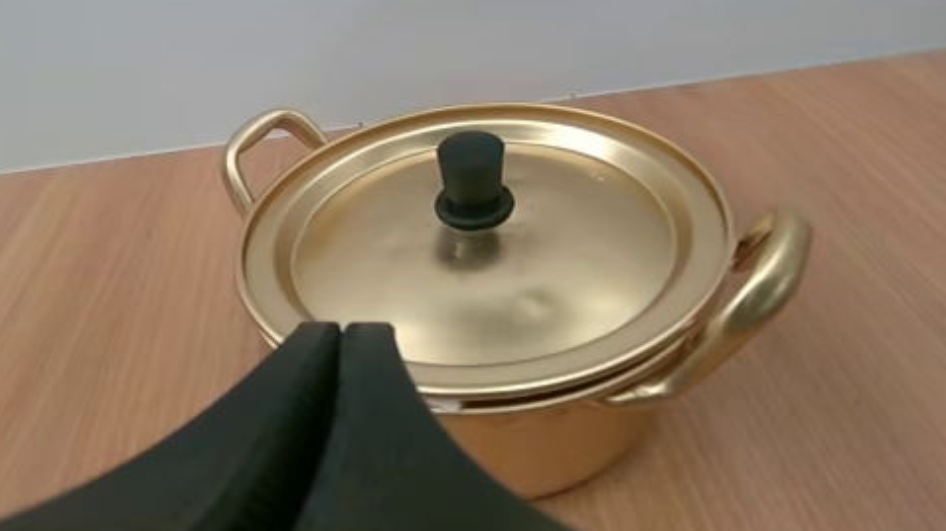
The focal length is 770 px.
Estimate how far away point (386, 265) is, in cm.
24.3
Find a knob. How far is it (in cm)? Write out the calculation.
Location: (474, 202)
Endpoints: (474, 131), (474, 229)
Apparent size = 229 - 131 = 98 px
True size: about 3.2 cm
Distance from the camera = focal length * true size / apparent size = 770 * 3.2 / 98 = 25.1 cm
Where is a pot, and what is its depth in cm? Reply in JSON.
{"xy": [557, 267], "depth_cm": 23.1}
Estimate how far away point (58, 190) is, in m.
0.466
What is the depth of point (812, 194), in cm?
38.2
